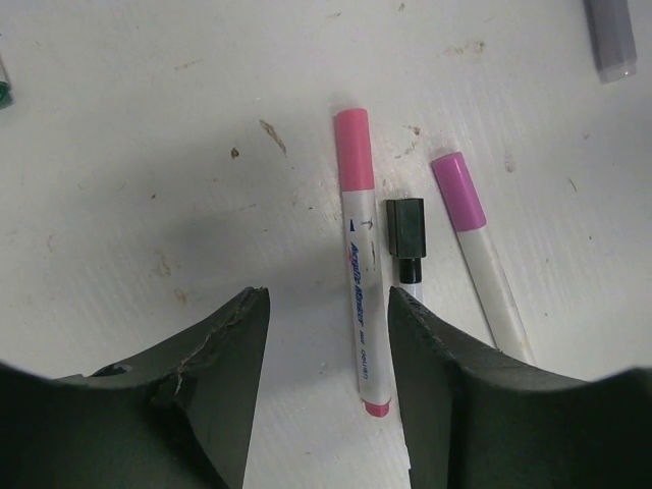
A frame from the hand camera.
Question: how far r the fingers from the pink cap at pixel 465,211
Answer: Roughly 6.4 centimetres.

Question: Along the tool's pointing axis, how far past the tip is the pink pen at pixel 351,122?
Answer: 5.1 centimetres forward.

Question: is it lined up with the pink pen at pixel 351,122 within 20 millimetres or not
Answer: nope

